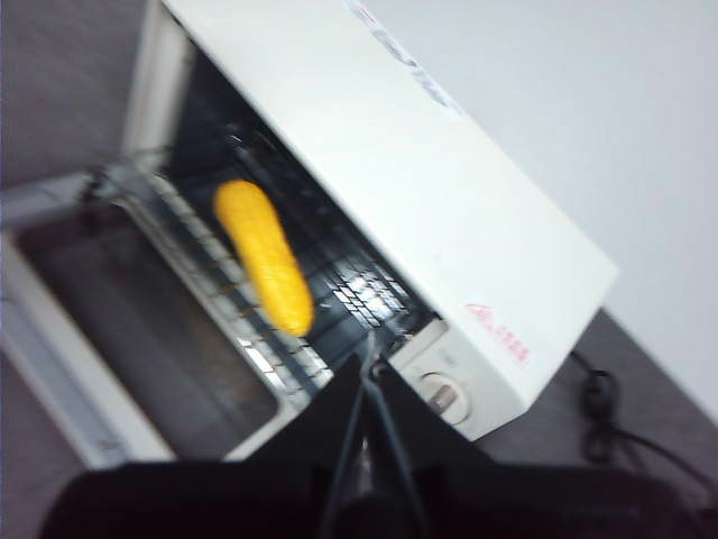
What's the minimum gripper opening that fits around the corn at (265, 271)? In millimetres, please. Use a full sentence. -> A gripper closing on the corn at (265, 271) needs an opening of about 37 millimetres.
